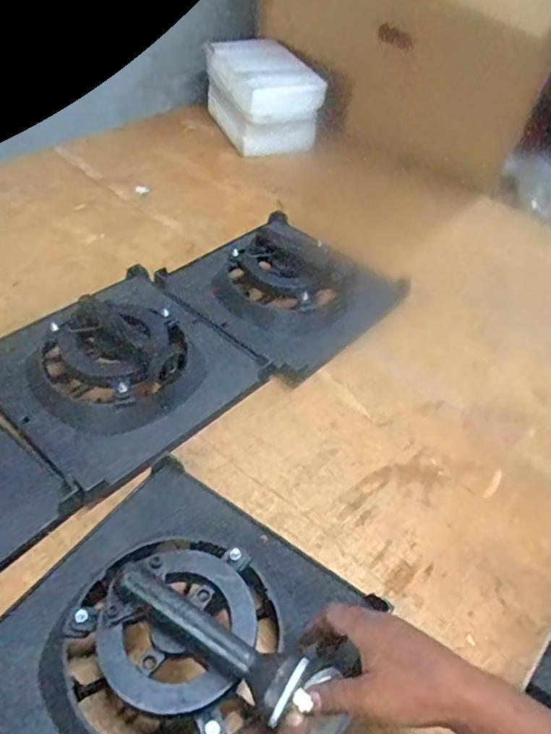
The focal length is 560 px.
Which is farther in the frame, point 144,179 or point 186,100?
point 186,100

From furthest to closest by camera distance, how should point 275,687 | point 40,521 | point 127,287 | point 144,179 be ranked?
point 144,179 → point 127,287 → point 40,521 → point 275,687

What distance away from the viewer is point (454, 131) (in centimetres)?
125.9

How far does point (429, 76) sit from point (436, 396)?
2.646 feet

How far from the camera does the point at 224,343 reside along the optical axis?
2.619 feet

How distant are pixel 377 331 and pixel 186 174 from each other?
55.5cm

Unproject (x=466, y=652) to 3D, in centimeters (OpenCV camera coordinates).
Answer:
(18.7, 28.0, 55.3)

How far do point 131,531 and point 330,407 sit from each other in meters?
0.30

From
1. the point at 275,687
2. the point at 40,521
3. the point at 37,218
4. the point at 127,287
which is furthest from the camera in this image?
the point at 37,218

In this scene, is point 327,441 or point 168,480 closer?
point 168,480

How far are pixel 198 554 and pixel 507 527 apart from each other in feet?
1.22

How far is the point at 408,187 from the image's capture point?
3.806 ft

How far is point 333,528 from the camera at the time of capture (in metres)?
0.64

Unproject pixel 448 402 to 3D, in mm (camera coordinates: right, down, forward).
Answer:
(240, 49, 781)

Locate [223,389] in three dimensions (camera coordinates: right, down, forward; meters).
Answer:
(-0.068, 0.030, 0.744)

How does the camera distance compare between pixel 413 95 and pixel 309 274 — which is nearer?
pixel 309 274

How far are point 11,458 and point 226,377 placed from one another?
0.28m

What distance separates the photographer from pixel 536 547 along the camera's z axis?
64.5 cm

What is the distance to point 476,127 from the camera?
1221mm

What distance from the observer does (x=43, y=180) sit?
3.462 ft

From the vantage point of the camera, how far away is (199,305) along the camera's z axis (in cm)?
84.7

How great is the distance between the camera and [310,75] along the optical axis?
1.16m

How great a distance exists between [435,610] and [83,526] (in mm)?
383
